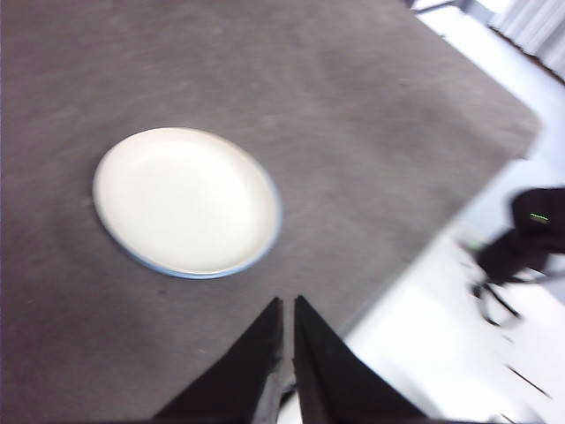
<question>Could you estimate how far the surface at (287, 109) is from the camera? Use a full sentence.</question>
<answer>The camera's distance to the surface at (287, 109) comes out to 649 mm.</answer>
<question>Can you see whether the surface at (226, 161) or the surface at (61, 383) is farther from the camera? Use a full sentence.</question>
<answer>Ranking the surface at (226, 161) and the surface at (61, 383) by depth, the farther comes out as the surface at (226, 161).</answer>
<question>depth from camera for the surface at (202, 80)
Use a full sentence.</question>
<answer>The range from the camera to the surface at (202, 80) is 622 mm.</answer>
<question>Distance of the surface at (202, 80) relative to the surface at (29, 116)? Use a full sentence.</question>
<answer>From the surface at (29, 116) to the surface at (202, 80) it is 241 mm.</answer>
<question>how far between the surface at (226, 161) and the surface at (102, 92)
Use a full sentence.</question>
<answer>distance from the surface at (226, 161) to the surface at (102, 92) is roughly 193 mm</answer>
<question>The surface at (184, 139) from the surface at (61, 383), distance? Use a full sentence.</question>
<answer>The surface at (184, 139) and the surface at (61, 383) sit about 309 mm from each other.</answer>
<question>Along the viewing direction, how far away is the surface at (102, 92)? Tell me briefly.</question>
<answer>The surface at (102, 92) sits 546 mm from the camera.</answer>
